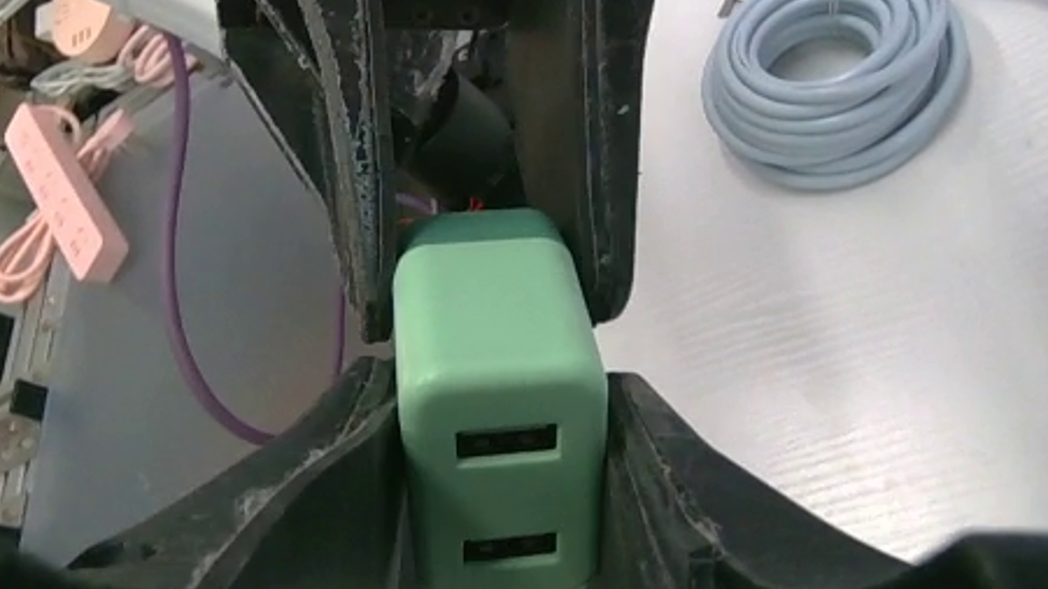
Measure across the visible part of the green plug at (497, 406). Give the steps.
Physical span: about 2.5 cm
Opposite edges: (398, 413), (605, 400)
Span in the image = sqrt((605 - 398)^2 + (413 - 400)^2) = 207 px
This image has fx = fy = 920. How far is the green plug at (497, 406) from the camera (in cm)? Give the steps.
Depth = focal length * physical span / span in the image = 920 * 2.5 / 207 = 11.1 cm
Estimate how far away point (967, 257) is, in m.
0.356
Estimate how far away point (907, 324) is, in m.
0.359
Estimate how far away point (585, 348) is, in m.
0.112
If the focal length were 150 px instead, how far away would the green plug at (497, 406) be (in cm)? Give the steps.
Depth = focal length * physical span / span in the image = 150 * 2.5 / 207 = 1.8 cm
